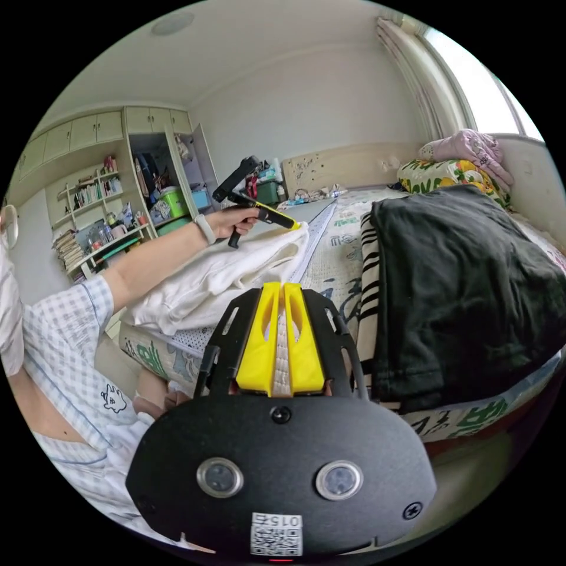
Question: How far is the surface at (368, 265) from me, looking through this camera?
Answer: 0.227 meters

Question: Could you work out the distance between the surface at (317, 198) and the surface at (234, 223)?
Answer: 1.765 meters

Question: From the camera's point of view, which is nearer: the surface at (395, 383) or the surface at (384, 266)?
Answer: the surface at (395, 383)

Question: does the surface at (234, 223) exceed 0.69 meters in distance from the camera
(Y/N)
Answer: N

Question: How far does the camera sit from the surface at (180, 218)?
Answer: 2.341 meters

Question: The surface at (317, 198) vs the surface at (198, 344): is the first one nearer the camera? (Y/N)
Answer: N

